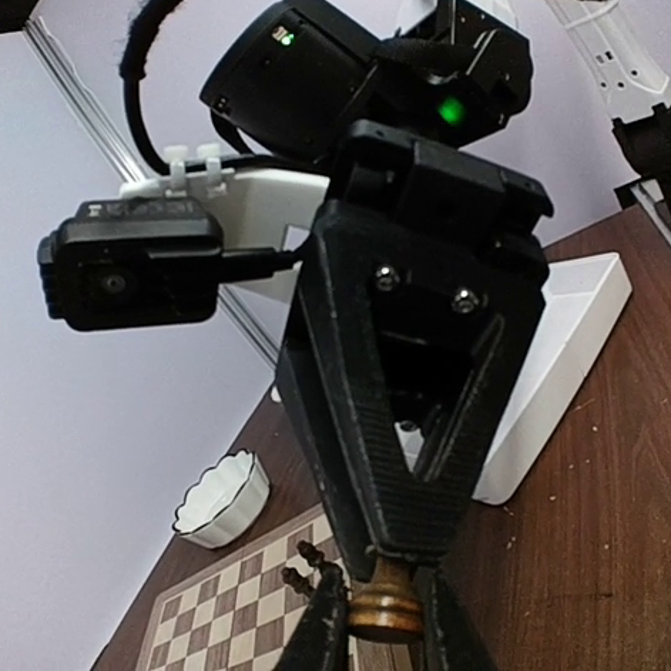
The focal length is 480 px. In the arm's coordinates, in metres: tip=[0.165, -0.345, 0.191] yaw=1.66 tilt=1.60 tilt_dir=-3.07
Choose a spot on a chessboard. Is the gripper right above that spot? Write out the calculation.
Chessboard: pixel (230, 620)
Spot straight below the gripper: (386, 591)
Offset right in the image: about -0.258 m
Offset up in the image: about 0.165 m (as if seen from straight overhead; perspective puts the point's pixel below the landing spot)
Image right, in the arm's axes = (cos(yaw), sin(yaw)) = (cos(1.66), sin(1.66)) = (-0.089, 0.996)
Image up, in the arm's axes = (-sin(yaw), cos(yaw)) = (-0.996, -0.089)
Move = offset right * image right + offset up * image up = -0.258 * (-0.089, 0.996) + 0.165 * (-0.996, -0.089) = (-0.141, -0.272) m
Target = tip + move = (0.165, -0.345) + (-0.141, -0.272) = (0.024, -0.617) m
Length of the move = sqrt((-0.141)^2 + (-0.272)^2) = 0.306 m
Lined up (within 0.02 m)? 0.306 >= 0.02, so no
